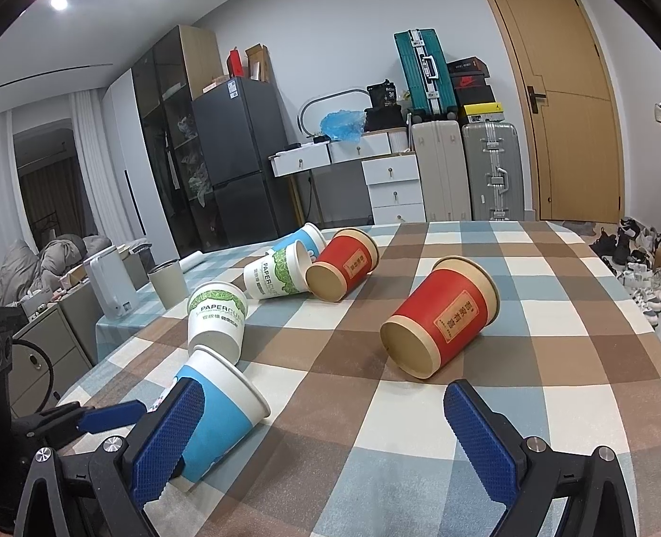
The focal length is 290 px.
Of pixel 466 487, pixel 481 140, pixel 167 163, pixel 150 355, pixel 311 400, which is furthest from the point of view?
pixel 167 163

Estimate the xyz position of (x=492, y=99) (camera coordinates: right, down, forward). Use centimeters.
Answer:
(111.1, -120.2, 154.3)

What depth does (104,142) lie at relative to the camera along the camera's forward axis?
2729 mm

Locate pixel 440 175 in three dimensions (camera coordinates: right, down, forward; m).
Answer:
(0.705, -0.608, 1.718)

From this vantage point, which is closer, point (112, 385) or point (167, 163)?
point (112, 385)

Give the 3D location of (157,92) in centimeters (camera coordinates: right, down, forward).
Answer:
(-194.4, -211.0, 247.8)

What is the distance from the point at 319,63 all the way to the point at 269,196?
137.1 cm

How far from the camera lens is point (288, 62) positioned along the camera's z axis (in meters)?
2.30

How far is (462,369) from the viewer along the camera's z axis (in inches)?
8.59

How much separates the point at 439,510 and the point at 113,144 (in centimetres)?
450.6

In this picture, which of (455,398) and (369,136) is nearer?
(455,398)

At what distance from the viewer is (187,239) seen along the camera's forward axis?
340.2 cm

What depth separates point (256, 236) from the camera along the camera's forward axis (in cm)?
258.3

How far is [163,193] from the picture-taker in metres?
3.17

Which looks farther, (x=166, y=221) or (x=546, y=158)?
(x=166, y=221)

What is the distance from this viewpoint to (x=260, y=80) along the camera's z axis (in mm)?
2367

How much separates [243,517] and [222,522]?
1.6cm

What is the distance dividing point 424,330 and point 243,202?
8.258 feet

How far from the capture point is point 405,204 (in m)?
1.91

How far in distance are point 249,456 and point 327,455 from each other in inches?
2.39

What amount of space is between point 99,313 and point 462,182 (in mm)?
2102

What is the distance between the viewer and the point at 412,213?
191.5 centimetres

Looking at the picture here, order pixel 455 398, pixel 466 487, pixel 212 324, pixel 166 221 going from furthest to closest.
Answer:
pixel 166 221, pixel 212 324, pixel 466 487, pixel 455 398
